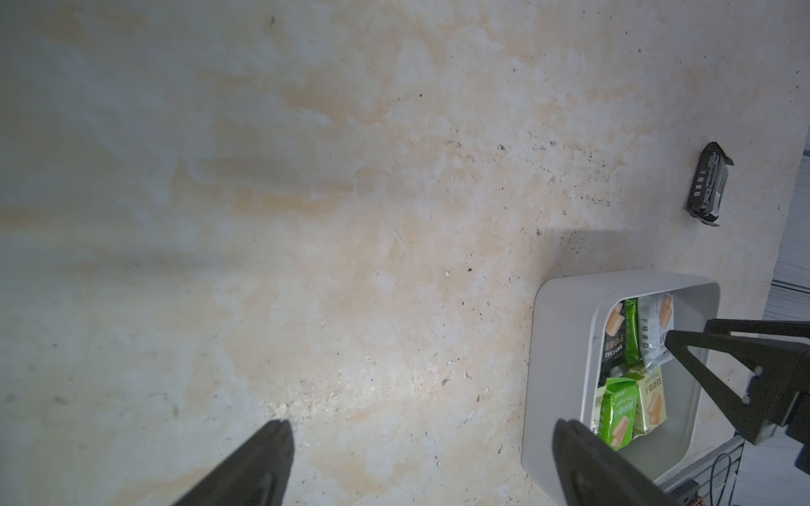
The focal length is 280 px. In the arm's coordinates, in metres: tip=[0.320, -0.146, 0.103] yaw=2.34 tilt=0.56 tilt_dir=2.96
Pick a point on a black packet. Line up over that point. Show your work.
Black packet: pixel (713, 164)
Where the gripper would land: (342, 326)
Gap right in the picture ≈ 0.408 m
Gap up in the picture ≈ 0.113 m
Picture right, in the arm's axes = (cos(yaw), sin(yaw)) = (cos(2.34), sin(2.34)) = (-0.696, 0.718)
Picture up, in the arm's axes = (-sin(yaw), cos(yaw)) = (-0.718, -0.696)
Move = gap right × picture right + gap up × picture up = 0.408 × (-0.696, 0.718) + 0.113 × (-0.718, -0.696) = (-0.365, 0.214) m
Goal = tip + move = (0.320, -0.146) + (-0.365, 0.214) = (-0.045, 0.068) m
Length of the move = √((-0.365)² + 0.214²) = 0.423 m
Lined up before the move (within 0.02 m)? 0.423 ≥ 0.02, so no
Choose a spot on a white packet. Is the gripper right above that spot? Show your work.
White packet: pixel (656, 306)
Where the gripper would land: (342, 326)
Gap right in the picture ≈ 0.299 m
Gap up in the picture ≈ -0.022 m (as if seen from straight overhead; perspective puts the point's pixel above the landing spot)
Picture right, in the arm's axes = (cos(yaw), sin(yaw)) = (cos(2.34), sin(2.34)) = (-0.696, 0.718)
Picture up, in the arm's axes = (-sin(yaw), cos(yaw)) = (-0.718, -0.696)
Move = gap right × picture right + gap up × picture up = 0.299 × (-0.696, 0.718) + (-0.022) × (-0.718, -0.696) = (-0.192, 0.230) m
Goal = tip + move = (0.320, -0.146) + (-0.192, 0.230) = (0.128, 0.084) m
Length of the move = √((-0.192)² + 0.230²) = 0.300 m
Lined up (within 0.02 m)? 0.300 ≥ 0.02, so no
